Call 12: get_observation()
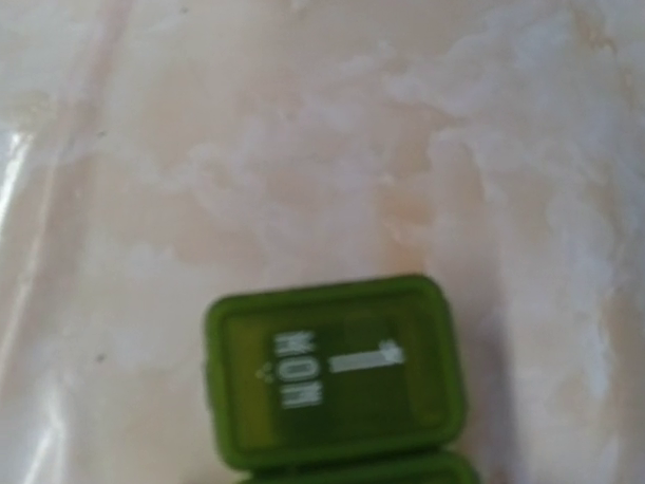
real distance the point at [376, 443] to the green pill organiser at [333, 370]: 1.3 cm
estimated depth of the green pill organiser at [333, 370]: 8.2 cm
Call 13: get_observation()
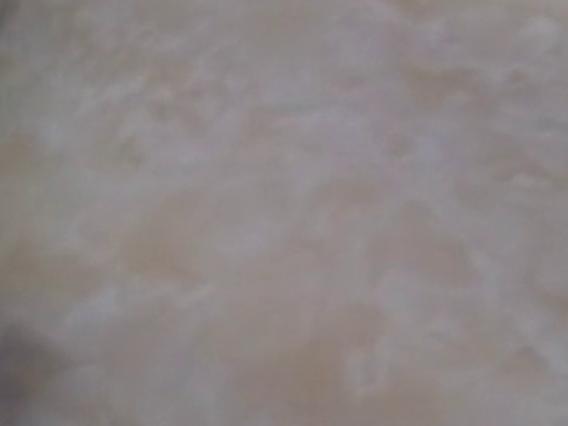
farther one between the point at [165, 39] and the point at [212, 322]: the point at [165, 39]
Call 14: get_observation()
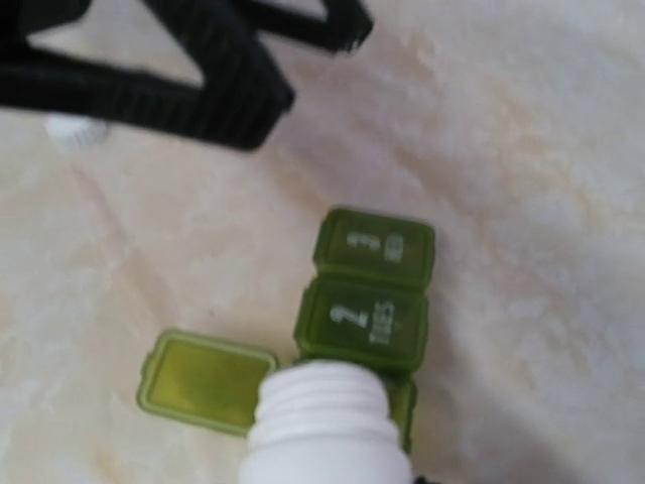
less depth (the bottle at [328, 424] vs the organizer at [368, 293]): the bottle
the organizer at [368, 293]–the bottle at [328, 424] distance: 8.5 cm
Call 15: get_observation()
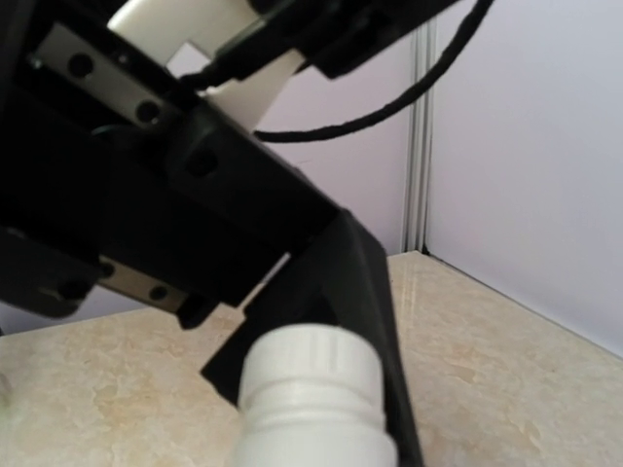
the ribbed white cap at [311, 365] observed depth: 9.1 cm
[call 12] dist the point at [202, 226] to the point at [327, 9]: 6.8 cm
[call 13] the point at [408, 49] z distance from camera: 30.0 cm
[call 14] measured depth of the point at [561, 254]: 20.5 cm
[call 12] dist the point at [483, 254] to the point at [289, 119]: 5.4 cm
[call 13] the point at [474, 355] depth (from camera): 23.8 cm
